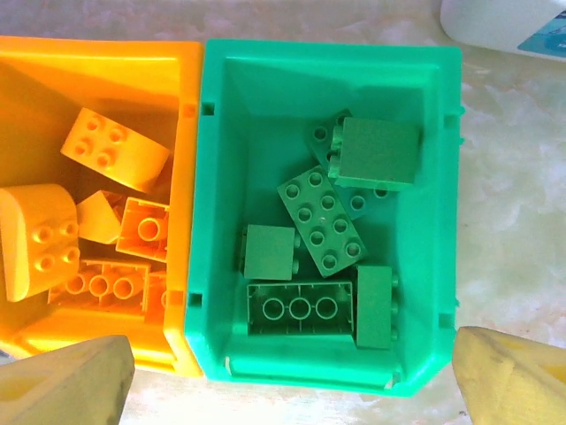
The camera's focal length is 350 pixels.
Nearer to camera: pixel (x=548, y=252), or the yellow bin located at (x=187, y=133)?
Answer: the yellow bin located at (x=187, y=133)
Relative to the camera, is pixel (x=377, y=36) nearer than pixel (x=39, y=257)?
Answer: no
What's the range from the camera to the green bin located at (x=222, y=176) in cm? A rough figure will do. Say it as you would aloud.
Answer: seventeen centimetres
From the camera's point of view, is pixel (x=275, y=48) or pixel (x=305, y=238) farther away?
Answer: pixel (x=305, y=238)
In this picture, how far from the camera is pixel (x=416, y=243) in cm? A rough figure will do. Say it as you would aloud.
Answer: eighteen centimetres
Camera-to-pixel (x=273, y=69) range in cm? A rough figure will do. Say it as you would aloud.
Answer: seventeen centimetres
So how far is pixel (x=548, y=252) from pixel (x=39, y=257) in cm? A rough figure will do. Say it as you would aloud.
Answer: thirty-one centimetres
